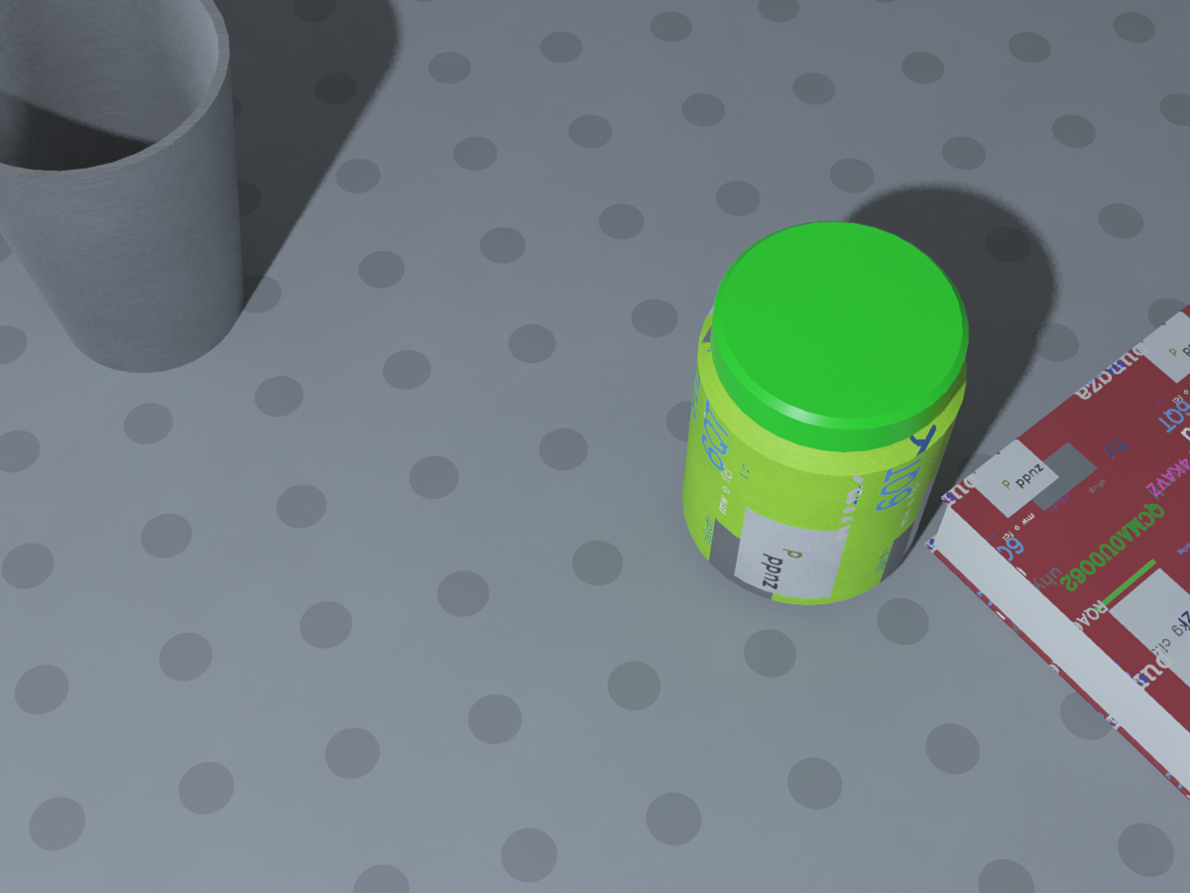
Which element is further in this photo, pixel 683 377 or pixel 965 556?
pixel 683 377

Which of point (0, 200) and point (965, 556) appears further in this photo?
point (965, 556)

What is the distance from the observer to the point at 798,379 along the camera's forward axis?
45.6 centimetres

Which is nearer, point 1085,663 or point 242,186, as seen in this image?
point 1085,663

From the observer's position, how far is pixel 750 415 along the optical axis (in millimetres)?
464

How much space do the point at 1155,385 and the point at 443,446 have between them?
0.22 metres

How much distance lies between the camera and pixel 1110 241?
0.61m

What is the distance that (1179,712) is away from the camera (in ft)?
1.60

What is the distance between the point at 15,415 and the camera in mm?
567

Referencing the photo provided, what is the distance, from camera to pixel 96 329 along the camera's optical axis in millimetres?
551

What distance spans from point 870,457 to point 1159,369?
0.13 metres

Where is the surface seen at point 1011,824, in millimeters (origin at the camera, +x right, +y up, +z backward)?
(116, -106, -501)

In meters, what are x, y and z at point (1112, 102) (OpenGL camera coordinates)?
(0.186, 0.123, -0.642)

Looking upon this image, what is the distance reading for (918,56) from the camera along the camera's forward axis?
653 mm

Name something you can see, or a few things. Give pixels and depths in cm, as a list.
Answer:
- jar (821, 410): 45.2 cm

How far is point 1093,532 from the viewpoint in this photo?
0.52m

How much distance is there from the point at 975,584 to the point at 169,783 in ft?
0.80

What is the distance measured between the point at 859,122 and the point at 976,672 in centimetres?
21.3
